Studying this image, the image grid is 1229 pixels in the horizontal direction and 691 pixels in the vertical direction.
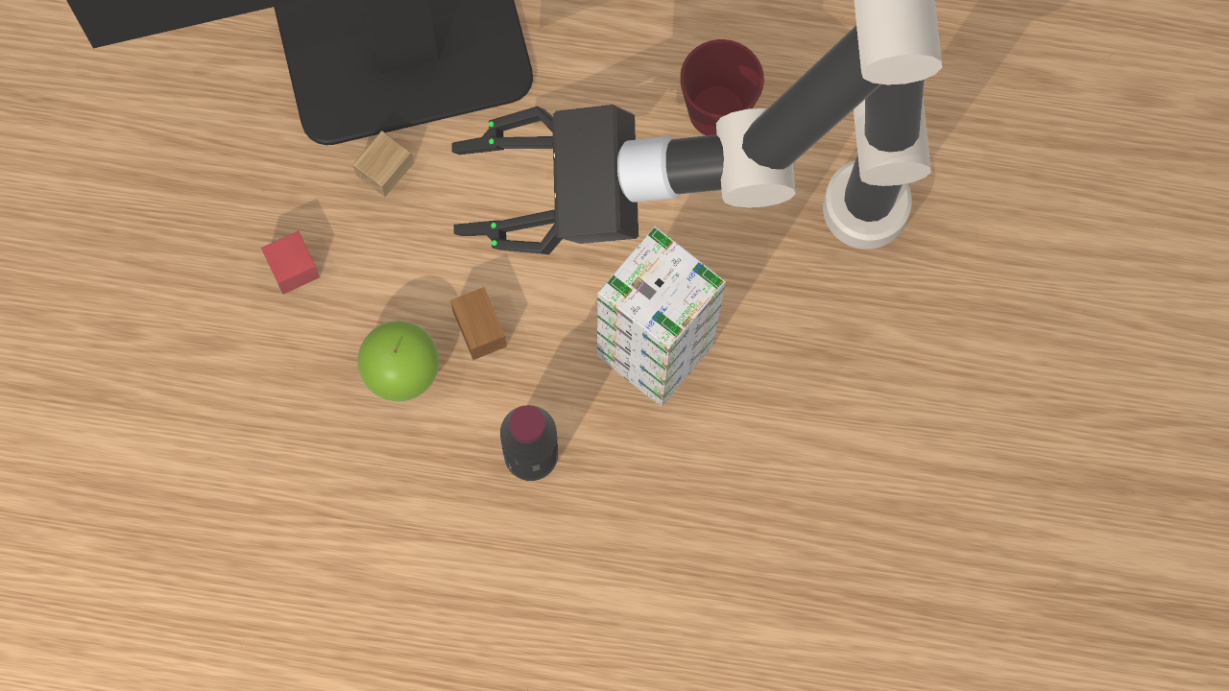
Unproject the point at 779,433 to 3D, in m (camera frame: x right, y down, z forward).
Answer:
(0.148, 0.079, 2.038)

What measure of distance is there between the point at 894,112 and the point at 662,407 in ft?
1.299

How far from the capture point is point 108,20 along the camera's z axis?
192.1cm

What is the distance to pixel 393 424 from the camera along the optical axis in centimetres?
203.7

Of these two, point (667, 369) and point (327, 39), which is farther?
point (327, 39)

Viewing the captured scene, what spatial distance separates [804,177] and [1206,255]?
1.232 feet

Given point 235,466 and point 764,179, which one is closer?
point 764,179

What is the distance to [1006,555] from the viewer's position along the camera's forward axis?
2.012 meters

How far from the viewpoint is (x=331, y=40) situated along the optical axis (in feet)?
6.954

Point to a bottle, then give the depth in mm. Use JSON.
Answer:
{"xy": [529, 442], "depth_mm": 1915}

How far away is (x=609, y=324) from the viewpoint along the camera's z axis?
1920 mm

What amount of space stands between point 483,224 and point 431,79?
233 millimetres

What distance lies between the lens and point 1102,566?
79.15 inches

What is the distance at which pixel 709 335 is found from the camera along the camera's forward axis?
1989mm

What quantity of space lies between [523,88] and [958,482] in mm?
539

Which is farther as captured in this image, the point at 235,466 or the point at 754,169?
the point at 235,466

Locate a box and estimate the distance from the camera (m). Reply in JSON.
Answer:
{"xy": [658, 316], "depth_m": 1.847}

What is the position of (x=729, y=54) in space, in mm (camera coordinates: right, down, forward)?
(104, -265, 2062)

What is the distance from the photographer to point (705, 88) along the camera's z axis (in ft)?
6.946
